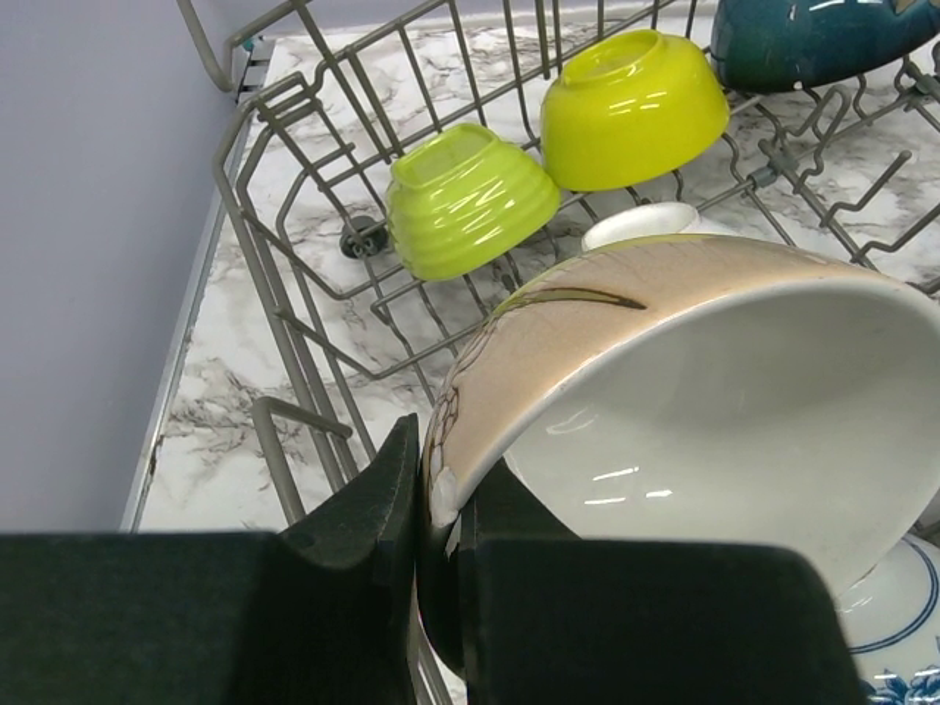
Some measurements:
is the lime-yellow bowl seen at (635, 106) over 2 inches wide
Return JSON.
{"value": true}
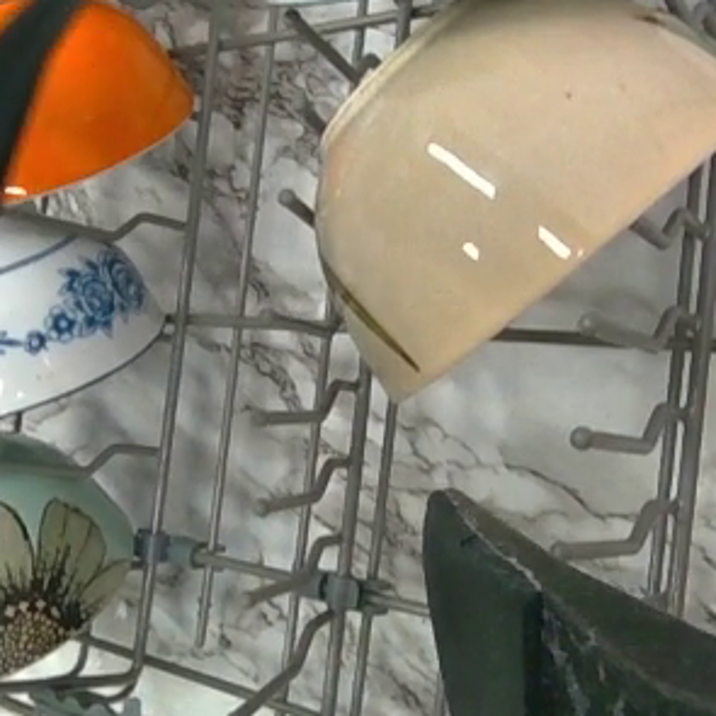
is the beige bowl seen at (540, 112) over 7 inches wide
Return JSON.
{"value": false}
